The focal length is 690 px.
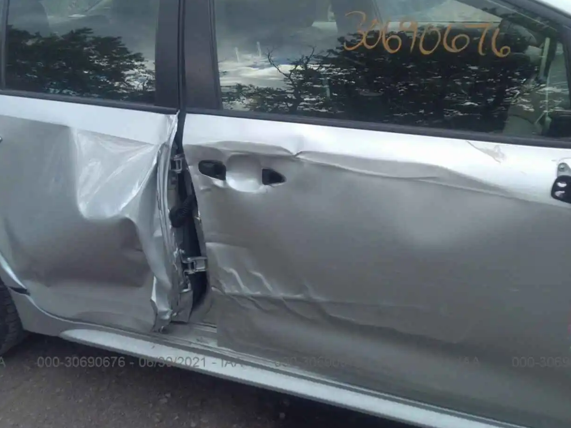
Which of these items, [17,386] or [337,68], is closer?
[337,68]

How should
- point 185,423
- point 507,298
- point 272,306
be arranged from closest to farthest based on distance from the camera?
point 507,298
point 272,306
point 185,423

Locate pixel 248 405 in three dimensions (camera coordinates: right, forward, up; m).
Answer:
(-0.15, 2.74, -0.75)

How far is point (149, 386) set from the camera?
2.89m

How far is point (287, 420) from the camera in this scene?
2.64m

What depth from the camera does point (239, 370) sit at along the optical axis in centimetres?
238

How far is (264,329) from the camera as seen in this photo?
228 centimetres

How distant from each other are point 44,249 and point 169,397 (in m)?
0.80

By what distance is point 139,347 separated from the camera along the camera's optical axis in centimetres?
256

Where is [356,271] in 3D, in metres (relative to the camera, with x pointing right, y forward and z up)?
(0.21, 2.03, -0.17)

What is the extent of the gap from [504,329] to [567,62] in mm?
729

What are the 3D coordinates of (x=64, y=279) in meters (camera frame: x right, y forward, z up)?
(-0.83, 2.59, -0.25)

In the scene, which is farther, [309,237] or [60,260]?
[60,260]

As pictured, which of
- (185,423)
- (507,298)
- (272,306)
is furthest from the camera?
(185,423)

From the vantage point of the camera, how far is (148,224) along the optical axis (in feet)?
7.53

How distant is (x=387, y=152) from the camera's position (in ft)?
6.34

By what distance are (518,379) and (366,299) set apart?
469 millimetres

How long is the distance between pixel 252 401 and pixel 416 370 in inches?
35.3

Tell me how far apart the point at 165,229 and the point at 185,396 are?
86 cm

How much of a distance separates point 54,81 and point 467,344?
1.70 metres

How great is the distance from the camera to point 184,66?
7.34 feet

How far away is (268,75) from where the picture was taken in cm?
216

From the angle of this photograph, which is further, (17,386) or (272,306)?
(17,386)
